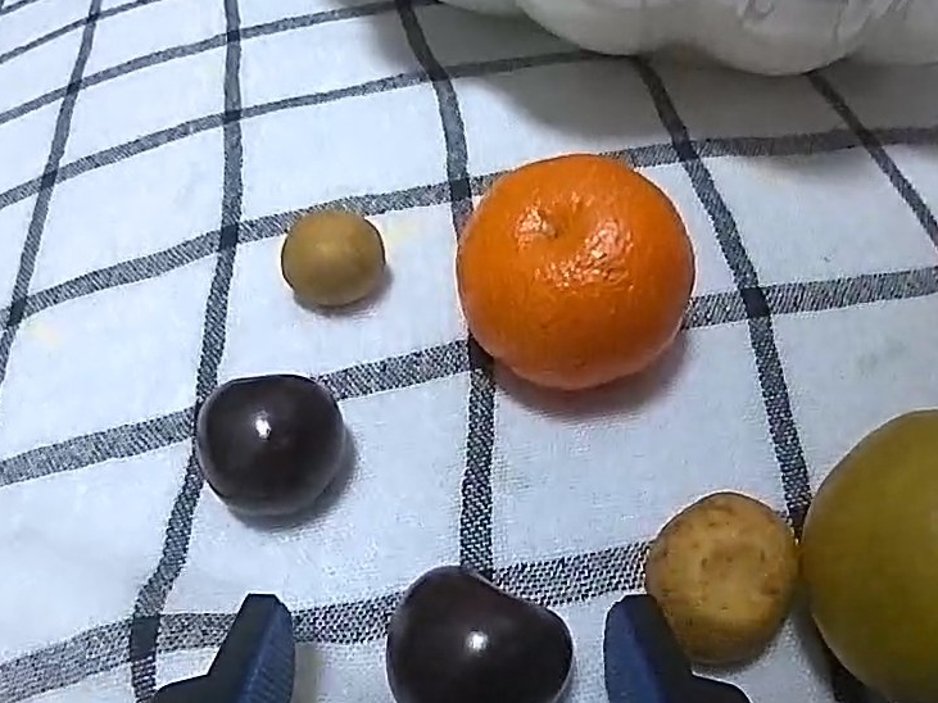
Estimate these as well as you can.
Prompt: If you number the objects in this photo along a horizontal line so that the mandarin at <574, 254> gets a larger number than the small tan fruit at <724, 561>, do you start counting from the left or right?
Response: Right.

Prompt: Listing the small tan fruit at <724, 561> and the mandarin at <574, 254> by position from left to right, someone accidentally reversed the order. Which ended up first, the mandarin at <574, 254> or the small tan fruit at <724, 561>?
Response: The small tan fruit.

